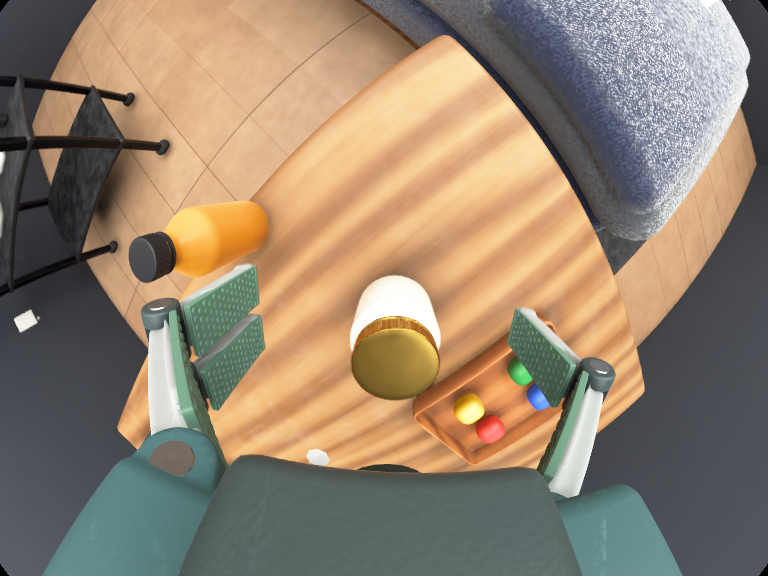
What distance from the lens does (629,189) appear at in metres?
0.286

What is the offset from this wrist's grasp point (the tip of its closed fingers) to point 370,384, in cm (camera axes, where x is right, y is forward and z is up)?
(-1.1, 1.3, -4.7)

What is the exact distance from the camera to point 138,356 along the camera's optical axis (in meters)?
1.191

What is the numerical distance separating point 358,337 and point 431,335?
4.9 centimetres

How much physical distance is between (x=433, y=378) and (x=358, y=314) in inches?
2.87

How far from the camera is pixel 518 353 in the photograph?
160mm

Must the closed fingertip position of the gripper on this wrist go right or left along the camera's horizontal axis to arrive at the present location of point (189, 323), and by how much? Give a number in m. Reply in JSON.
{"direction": "left", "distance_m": 0.086}

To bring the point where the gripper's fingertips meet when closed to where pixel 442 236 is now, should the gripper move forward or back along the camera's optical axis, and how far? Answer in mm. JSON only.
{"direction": "forward", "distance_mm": 80}

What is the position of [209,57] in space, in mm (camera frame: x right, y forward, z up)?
(-772, 796, 1020)

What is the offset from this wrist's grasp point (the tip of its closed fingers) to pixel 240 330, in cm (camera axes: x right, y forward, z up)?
(-8.6, -2.2, -0.6)

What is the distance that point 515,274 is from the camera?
0.264 meters

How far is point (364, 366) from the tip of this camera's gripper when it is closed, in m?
0.037

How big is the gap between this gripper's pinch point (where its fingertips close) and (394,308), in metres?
0.026

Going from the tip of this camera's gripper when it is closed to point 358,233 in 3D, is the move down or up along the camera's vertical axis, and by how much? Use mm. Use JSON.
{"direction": "up", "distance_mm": 69}

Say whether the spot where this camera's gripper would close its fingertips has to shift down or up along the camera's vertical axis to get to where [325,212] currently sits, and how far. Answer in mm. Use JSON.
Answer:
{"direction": "up", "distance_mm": 88}

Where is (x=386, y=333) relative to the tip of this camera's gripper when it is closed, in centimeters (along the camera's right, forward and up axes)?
(0.0, 0.0, -0.9)

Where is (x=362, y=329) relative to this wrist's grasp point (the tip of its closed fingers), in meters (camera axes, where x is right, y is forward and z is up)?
(-0.016, 0.020, -0.009)

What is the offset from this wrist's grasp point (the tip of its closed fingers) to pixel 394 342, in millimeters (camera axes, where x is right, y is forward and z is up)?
(5, 2, -15)

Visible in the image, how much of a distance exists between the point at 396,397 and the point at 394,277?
109 mm

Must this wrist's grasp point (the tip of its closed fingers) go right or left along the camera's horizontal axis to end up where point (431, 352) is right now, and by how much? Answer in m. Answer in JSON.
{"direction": "right", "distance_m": 0.029}
